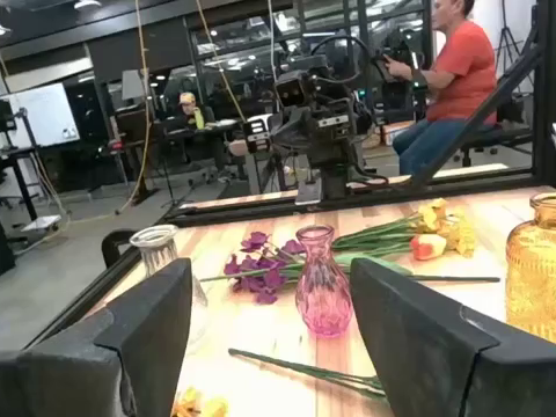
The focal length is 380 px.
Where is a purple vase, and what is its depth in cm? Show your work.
Pixel: (323, 297)
Endpoints: (310, 226), (329, 337)
Size in pixels = √((329 − 310)² + (337 − 226)²) = 113 px
True size ≈ 11.6 cm
Distance from the camera = focal length × true size / size in pixels = 380 × 11.6 / 113 = 39.0 cm
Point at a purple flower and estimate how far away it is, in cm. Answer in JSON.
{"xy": [254, 242], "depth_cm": 56.7}
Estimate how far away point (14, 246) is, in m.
3.869
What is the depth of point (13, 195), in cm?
470.8
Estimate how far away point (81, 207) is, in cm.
505.4
